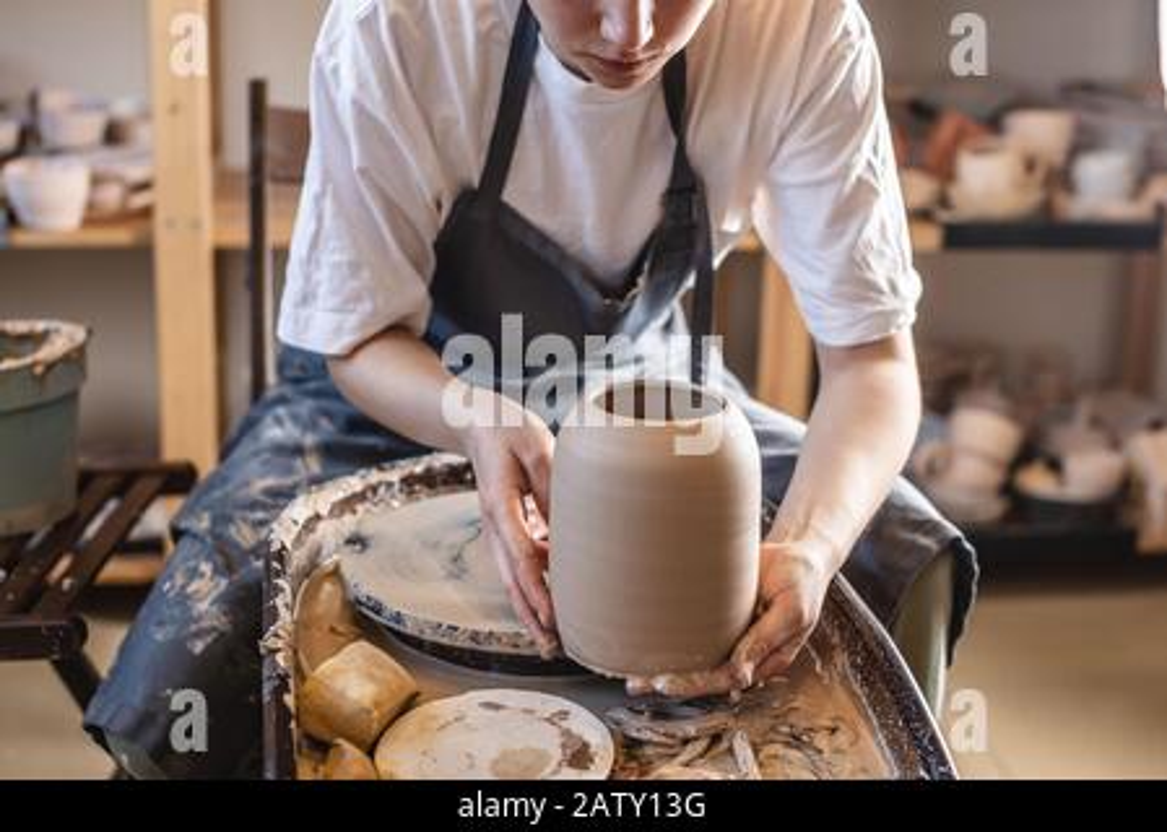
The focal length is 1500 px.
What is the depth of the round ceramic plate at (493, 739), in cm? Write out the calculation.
Opposite edges: (378, 741), (614, 741)
Real size ≈ 13.5 cm
Size in the image = 614 - 378 = 236 px
Distance = focal length * real size / size in the image = 1500 * 13.5 / 236 = 85.8 cm
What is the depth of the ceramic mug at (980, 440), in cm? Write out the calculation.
Opposite edges: (948, 420), (1021, 446)
Real size ≈ 11.8 cm
Size in the image = sqrt((1021 - 948)^2 + (446 - 420)^2) = 77 px
Distance = focal length * real size / size in the image = 1500 * 11.8 / 77 = 229.9 cm
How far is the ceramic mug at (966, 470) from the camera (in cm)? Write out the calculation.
Opposite edges: (912, 460), (1007, 473)
Real size ≈ 14.8 cm
Size in the image = sqrt((1007 - 912)^2 + (473 - 460)^2) = 96 px
Distance = focal length * real size / size in the image = 1500 * 14.8 / 96 = 231.2 cm
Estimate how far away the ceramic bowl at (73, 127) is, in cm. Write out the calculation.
Opposite edges: (38, 129), (107, 123)
Real size ≈ 9.3 cm
Size in the image = sqrt((107 - 38)^2 + (129 - 123)^2) = 69 px
Distance = focal length * real size / size in the image = 1500 * 9.3 / 69 = 202.2 cm
